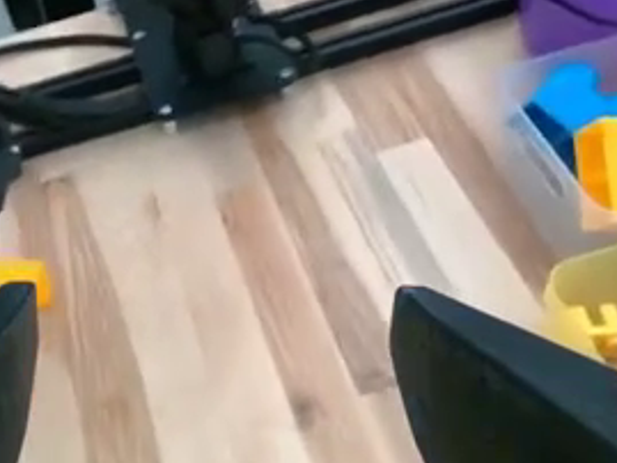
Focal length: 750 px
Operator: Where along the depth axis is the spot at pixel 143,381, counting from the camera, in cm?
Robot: About 49.8 cm from the camera.
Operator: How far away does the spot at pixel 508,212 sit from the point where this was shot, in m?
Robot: It's 0.576 m away.
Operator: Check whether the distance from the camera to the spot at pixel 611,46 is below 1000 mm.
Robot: Yes.
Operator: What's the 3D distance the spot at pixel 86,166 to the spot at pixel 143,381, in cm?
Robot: About 21.1 cm apart.
